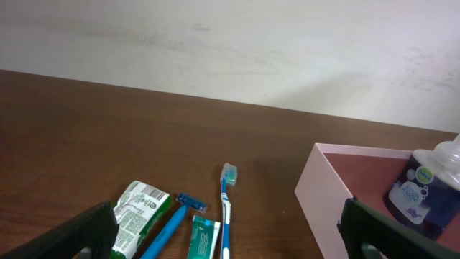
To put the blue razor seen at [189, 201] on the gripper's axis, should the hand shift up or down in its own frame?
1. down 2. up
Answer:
1
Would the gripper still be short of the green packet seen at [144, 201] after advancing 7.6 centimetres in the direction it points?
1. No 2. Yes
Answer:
2
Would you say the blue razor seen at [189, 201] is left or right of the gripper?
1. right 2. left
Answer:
2
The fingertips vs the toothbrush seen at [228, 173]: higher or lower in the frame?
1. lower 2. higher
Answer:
1
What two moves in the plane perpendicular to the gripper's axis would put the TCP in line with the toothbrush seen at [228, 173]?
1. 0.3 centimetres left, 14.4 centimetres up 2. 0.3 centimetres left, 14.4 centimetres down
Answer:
2
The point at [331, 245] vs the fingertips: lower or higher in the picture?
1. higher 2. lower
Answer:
2
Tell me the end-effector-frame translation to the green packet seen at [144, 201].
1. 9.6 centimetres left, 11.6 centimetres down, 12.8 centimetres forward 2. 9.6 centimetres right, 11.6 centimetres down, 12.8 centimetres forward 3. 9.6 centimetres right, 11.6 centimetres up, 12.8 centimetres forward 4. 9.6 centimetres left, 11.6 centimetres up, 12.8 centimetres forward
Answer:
1
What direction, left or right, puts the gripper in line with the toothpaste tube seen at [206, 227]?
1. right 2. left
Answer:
2
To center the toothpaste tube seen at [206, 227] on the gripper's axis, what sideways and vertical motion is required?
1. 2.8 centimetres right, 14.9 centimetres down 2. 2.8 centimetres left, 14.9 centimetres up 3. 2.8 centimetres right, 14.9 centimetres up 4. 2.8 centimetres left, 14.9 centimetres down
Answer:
4
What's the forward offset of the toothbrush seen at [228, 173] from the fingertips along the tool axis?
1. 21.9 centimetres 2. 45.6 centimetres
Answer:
1
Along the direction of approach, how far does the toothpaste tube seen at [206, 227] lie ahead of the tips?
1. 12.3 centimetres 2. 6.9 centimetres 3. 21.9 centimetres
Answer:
1
